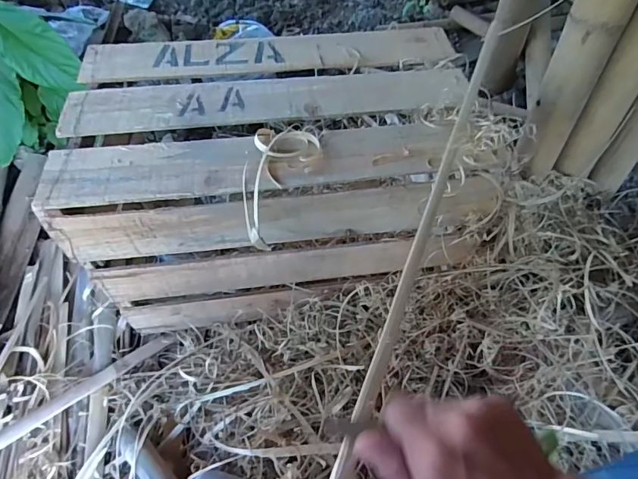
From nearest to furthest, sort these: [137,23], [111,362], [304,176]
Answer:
1. [304,176]
2. [111,362]
3. [137,23]

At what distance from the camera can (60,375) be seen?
2.404 feet

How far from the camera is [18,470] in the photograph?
65.5 cm

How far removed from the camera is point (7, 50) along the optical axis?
0.807 m

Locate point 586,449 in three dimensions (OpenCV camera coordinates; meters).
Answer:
(0.400, 0.313, 0.633)

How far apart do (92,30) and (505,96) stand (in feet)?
4.097

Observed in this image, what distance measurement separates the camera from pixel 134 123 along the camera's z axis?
57.4cm

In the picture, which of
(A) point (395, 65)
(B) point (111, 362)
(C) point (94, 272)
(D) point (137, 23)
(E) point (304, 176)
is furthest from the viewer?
(D) point (137, 23)

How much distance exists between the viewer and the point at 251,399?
0.676m

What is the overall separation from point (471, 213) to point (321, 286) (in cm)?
27.9

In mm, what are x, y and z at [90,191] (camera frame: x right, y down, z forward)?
(-275, -58, 510)

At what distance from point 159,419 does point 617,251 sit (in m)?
0.877

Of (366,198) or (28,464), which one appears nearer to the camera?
(366,198)

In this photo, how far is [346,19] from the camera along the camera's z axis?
142.3 centimetres

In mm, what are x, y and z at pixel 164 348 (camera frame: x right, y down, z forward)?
(-286, 201, 784)

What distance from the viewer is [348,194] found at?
539mm

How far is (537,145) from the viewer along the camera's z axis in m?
0.837

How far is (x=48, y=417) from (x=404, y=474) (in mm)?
680

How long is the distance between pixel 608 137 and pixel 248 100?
2.317ft

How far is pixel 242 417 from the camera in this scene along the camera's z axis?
64.5 cm

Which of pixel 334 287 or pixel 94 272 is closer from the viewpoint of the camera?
pixel 94 272

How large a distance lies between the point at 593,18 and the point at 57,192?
2.604ft

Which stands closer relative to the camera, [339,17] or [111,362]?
[111,362]
